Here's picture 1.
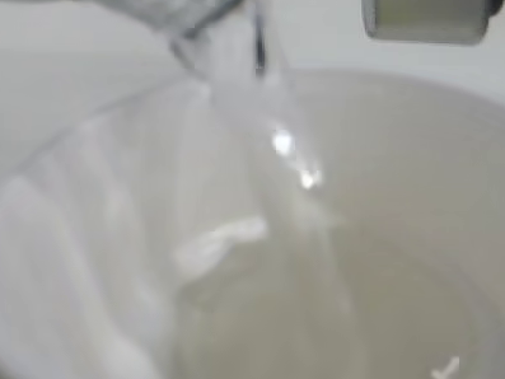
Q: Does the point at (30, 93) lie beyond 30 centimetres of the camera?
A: Yes
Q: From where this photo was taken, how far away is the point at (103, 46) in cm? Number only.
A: 44.4
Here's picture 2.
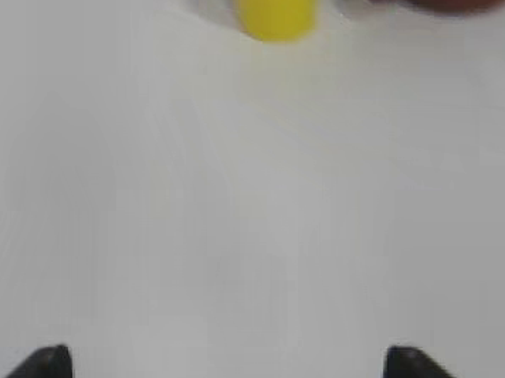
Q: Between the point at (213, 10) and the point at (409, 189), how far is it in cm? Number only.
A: 18.4
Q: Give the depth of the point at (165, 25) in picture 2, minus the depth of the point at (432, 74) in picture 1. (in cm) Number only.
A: 8.2
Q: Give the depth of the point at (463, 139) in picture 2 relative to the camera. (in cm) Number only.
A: 38.1
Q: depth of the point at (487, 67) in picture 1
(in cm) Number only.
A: 36.4
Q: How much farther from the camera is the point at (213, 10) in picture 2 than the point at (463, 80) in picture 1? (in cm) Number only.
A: 10.2
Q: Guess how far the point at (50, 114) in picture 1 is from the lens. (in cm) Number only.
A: 36.7
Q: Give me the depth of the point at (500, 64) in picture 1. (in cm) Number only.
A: 36.6
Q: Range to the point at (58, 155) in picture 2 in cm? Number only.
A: 37.8
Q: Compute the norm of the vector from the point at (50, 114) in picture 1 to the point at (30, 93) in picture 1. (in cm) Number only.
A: 3.6
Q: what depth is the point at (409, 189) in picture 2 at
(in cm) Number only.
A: 36.0
